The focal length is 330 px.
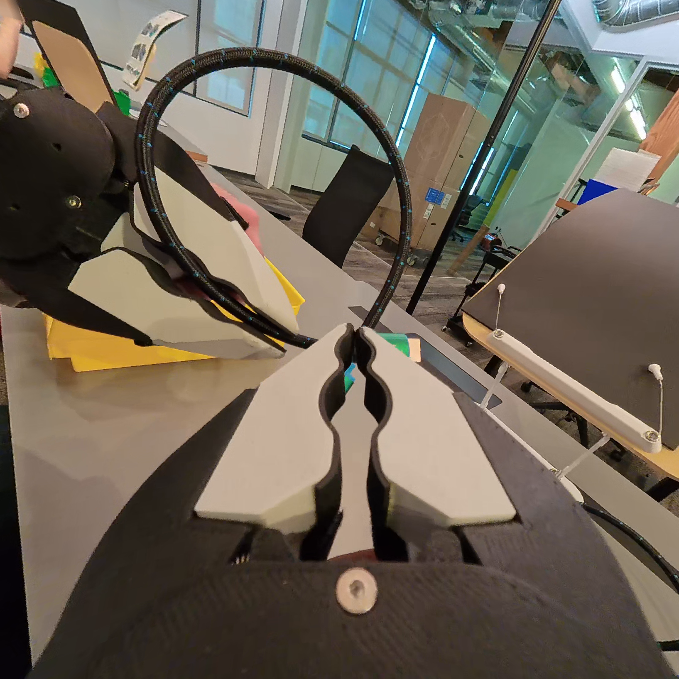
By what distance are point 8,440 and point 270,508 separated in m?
0.421

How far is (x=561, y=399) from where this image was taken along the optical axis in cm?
38.8

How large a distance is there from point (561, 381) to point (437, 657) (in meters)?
0.419

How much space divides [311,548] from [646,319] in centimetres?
47.7

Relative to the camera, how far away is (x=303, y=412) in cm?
8.7

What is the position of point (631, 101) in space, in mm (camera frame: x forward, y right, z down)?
(3251, 2809, -2253)

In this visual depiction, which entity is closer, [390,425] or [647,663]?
[647,663]

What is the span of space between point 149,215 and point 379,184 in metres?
1.272

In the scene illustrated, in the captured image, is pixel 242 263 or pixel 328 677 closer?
pixel 328 677

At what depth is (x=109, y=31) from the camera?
377.6 cm

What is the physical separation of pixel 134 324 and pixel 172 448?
0.836 feet

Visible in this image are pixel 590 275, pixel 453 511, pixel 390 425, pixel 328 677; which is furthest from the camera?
pixel 590 275

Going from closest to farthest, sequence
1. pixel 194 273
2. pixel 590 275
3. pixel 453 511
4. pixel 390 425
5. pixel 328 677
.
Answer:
1. pixel 328 677
2. pixel 453 511
3. pixel 390 425
4. pixel 194 273
5. pixel 590 275

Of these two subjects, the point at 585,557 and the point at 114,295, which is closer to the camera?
the point at 585,557

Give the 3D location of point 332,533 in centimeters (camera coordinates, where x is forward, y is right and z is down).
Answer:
(32.1, -0.7, 19.6)

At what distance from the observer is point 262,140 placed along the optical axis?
5043 mm

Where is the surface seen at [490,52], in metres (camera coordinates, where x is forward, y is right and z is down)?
(4.802, 2.087, -3.909)

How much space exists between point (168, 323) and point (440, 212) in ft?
13.663

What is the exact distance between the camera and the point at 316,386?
0.317 feet

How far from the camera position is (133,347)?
1.364ft

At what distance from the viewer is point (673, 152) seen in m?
1.991

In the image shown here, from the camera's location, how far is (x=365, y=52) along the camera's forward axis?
5.016 metres

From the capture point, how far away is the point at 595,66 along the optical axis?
3.337 meters
